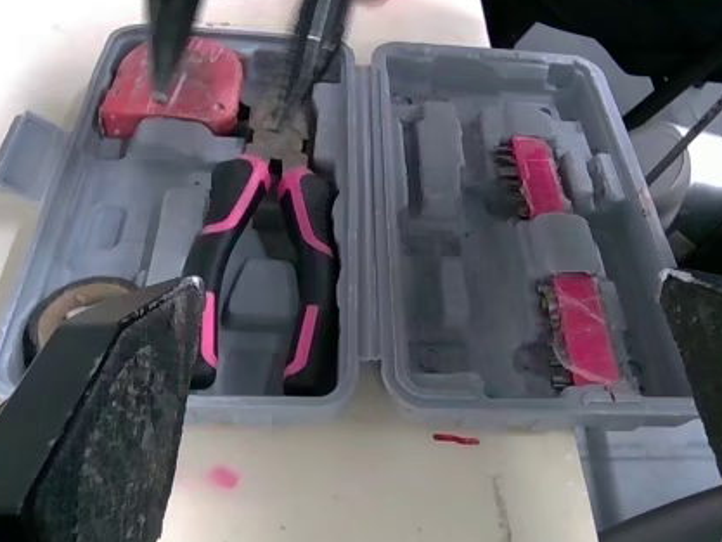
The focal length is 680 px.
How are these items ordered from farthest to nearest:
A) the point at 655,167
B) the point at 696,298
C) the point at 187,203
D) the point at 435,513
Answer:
the point at 655,167 > the point at 187,203 > the point at 435,513 > the point at 696,298

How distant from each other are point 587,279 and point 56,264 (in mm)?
197

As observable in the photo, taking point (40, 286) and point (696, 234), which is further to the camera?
point (696, 234)

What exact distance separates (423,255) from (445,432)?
0.243ft

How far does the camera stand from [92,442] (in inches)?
2.59

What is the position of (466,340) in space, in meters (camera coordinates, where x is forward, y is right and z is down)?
(0.248, 0.038, 0.025)

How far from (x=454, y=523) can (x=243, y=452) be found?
70 mm

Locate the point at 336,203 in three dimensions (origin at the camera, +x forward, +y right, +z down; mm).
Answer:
(272, -10, -27)

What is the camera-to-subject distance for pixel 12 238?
0.257 m

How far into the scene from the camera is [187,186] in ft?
0.892

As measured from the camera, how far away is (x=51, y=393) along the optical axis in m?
0.066

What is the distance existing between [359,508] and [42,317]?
0.120 meters

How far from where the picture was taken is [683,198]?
0.429m

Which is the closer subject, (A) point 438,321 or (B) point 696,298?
(B) point 696,298

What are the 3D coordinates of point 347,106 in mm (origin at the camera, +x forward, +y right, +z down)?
(305, -6, -74)

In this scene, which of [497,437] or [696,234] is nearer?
[497,437]

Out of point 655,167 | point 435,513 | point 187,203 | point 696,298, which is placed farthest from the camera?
point 655,167

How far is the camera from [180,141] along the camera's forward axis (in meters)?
0.285

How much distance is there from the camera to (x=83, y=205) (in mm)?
268

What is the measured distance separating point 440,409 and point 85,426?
16.7 centimetres

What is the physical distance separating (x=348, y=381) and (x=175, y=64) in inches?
5.22

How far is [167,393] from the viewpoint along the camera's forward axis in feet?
0.285

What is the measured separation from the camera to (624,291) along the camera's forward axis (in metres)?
0.268
